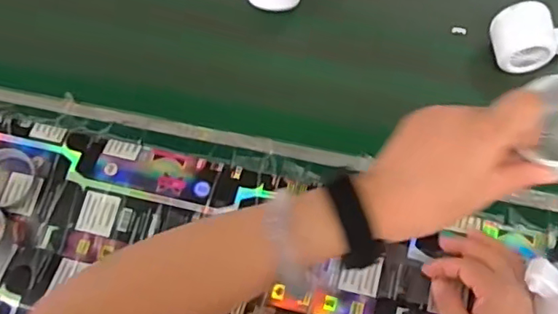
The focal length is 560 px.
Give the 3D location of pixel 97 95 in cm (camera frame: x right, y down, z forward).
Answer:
(-23.0, -7.7, 73.9)

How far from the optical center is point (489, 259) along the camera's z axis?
45.0 cm

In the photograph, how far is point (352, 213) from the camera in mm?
344

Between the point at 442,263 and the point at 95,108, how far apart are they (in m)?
0.408

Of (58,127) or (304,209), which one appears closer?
(304,209)

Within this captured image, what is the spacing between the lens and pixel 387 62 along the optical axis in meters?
0.681

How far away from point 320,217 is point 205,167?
23.1 cm

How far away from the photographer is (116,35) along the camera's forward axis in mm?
717

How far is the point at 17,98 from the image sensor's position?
629 millimetres

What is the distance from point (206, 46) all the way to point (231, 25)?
4.7cm

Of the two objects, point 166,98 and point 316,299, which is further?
point 166,98

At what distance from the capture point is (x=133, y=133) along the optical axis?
58.4 cm

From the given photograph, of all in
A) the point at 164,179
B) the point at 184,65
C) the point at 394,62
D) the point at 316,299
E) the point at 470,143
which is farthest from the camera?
the point at 184,65

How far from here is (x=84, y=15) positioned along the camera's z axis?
2.218 feet

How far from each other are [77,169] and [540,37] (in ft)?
1.556

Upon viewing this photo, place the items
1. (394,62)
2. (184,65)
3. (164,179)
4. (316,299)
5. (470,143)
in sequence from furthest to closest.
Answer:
1. (184,65)
2. (394,62)
3. (164,179)
4. (316,299)
5. (470,143)

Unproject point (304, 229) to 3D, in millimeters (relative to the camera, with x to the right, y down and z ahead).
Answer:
(16, 46, 343)

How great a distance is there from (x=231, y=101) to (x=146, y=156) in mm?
327

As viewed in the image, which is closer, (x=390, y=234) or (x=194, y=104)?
(x=390, y=234)

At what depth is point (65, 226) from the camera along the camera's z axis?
0.547 metres

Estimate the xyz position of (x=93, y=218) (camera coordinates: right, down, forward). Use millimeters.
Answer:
(-178, 60, 545)

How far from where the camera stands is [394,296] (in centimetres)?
48.5

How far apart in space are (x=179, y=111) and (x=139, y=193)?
1.013ft
